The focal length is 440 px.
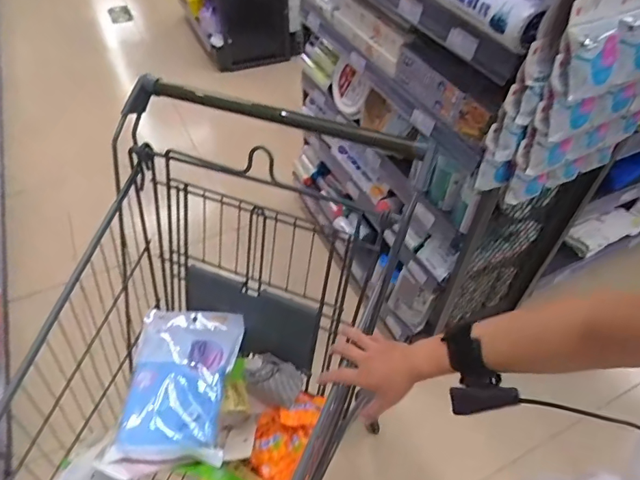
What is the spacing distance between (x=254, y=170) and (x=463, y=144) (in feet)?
1.487

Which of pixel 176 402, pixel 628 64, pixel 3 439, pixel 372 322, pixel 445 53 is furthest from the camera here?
pixel 372 322

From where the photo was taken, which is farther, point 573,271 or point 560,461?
point 573,271

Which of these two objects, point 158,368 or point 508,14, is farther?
point 158,368

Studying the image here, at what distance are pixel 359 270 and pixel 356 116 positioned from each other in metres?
0.484

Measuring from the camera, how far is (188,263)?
0.834 meters

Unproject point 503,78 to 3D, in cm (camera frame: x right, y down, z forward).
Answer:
(31.4, -27.7, 75.5)

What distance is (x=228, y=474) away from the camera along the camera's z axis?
2.315ft

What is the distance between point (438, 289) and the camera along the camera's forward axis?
1212 mm

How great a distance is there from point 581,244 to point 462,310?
543mm

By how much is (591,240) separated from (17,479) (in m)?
1.895

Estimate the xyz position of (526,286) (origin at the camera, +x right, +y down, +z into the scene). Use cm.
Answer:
(67.8, 15.3, 143.9)

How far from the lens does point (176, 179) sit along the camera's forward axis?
0.762 meters

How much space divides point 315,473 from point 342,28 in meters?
1.043

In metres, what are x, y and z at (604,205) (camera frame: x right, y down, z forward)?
(0.906, -0.109, 1.394)

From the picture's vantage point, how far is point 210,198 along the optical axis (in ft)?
2.479

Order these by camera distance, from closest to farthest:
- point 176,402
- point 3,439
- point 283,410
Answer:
point 176,402 → point 283,410 → point 3,439

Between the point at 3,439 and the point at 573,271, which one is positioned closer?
the point at 3,439

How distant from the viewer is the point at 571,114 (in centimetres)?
62.8

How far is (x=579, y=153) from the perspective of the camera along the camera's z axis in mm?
755

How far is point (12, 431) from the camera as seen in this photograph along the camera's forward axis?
1.162m

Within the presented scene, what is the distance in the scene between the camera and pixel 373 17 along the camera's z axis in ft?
3.542

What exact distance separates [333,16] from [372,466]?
47.20 inches
